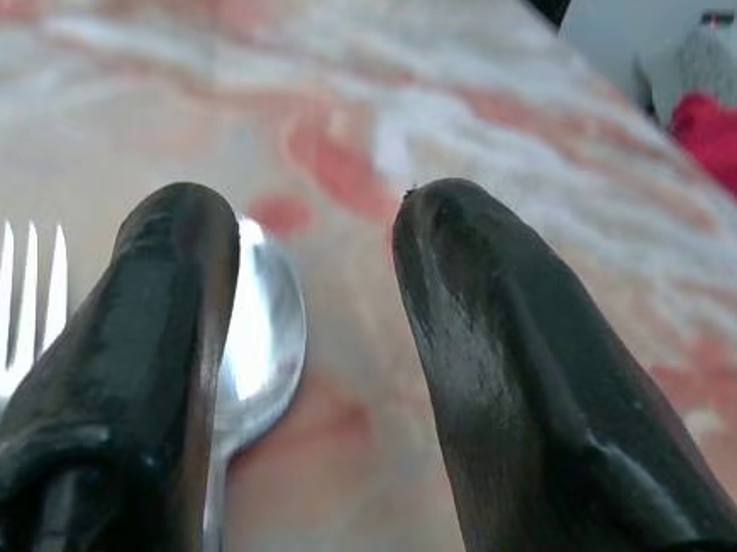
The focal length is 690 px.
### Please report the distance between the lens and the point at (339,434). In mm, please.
Depth: 146 mm.

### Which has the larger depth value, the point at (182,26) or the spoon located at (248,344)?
The point at (182,26), I'd say.

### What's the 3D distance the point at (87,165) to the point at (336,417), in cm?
Around 11 cm, point to point.

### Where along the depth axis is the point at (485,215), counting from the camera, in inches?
3 in from the camera.

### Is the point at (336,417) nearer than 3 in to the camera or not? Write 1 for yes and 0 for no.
0

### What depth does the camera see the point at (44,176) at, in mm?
Roughly 186 mm.

